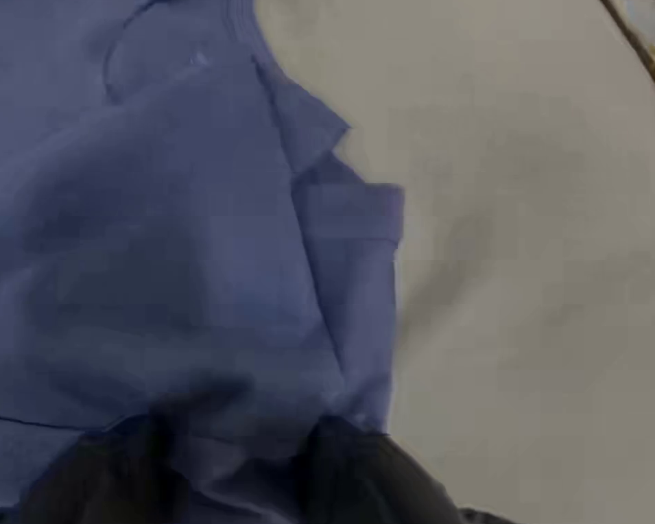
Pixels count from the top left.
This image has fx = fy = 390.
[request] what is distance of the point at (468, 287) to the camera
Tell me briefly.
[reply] 0.129 meters or so.
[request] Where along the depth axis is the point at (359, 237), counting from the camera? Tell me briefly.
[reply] Maybe 0.129 meters.
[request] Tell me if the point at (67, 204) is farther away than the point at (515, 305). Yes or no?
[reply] yes
